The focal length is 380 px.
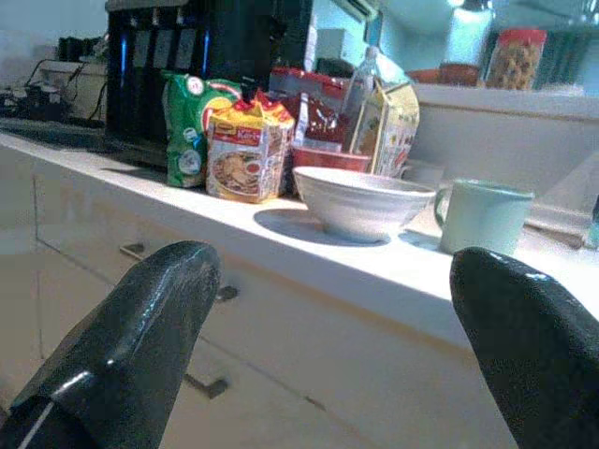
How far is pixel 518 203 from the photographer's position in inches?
15.52

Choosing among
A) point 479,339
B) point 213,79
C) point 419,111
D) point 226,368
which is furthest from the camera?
point 419,111

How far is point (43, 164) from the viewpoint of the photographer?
25.30 inches

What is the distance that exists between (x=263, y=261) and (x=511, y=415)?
1.110ft

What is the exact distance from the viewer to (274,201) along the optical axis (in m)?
0.58

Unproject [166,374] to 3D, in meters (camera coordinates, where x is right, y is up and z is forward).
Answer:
(-0.026, -0.028, 0.071)

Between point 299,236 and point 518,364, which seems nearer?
point 518,364

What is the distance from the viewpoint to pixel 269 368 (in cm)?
42.8

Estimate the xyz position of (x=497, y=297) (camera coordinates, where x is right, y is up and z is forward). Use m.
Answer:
(0.042, -0.016, 0.081)

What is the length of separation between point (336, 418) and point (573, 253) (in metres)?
0.41

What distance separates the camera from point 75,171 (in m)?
0.58

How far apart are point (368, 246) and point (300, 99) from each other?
35.3 centimetres

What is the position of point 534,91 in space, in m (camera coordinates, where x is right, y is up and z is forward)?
(0.467, 0.269, 0.757)

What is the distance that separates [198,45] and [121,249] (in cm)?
35.8

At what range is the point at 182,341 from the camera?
0.08 meters

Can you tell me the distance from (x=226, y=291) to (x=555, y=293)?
400mm

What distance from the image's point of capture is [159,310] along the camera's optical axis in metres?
0.07

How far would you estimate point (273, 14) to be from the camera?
0.72 metres

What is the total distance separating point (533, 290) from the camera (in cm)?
7.2

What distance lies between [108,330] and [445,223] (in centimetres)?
43.4

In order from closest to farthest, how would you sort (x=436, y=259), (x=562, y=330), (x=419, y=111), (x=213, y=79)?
(x=562, y=330), (x=436, y=259), (x=213, y=79), (x=419, y=111)

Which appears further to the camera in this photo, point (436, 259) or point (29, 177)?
point (29, 177)

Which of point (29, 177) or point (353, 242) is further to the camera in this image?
point (29, 177)
